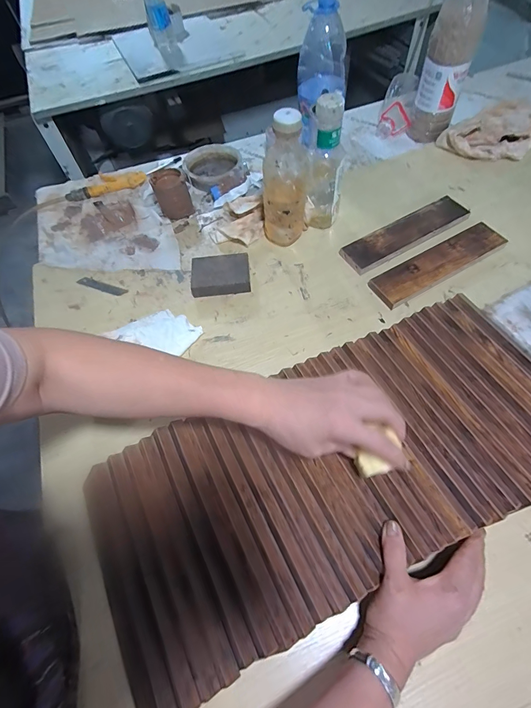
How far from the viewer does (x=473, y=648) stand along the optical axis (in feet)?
1.128

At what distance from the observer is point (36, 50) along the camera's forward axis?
3.742 feet

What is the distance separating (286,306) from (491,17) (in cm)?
114.0

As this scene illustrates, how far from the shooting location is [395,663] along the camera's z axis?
292 millimetres

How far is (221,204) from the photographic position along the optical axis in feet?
2.280

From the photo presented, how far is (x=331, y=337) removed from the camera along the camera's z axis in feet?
1.735

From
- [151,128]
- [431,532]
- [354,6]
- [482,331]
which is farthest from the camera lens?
[354,6]

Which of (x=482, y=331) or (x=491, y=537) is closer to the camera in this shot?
(x=491, y=537)

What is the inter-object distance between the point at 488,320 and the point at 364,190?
0.413 metres

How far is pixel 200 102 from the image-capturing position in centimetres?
117.1

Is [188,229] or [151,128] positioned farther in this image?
[151,128]

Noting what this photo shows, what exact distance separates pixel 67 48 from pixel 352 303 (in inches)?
53.84

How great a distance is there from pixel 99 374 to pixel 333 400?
0.211 meters

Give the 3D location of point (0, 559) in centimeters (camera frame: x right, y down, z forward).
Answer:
(-18.9, 14.6, 24.2)

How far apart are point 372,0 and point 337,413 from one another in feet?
6.188

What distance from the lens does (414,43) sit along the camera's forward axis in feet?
3.936

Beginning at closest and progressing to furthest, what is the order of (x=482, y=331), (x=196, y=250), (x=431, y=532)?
(x=431, y=532) → (x=482, y=331) → (x=196, y=250)

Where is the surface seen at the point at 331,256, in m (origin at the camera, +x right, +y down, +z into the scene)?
(0.119, -0.177, 0.615)

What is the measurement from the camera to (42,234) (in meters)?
0.713

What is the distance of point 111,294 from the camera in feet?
1.959

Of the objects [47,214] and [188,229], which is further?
[47,214]

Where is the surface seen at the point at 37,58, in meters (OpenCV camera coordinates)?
(-0.749, -0.969, 1.115)

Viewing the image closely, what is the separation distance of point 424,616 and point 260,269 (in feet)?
1.704
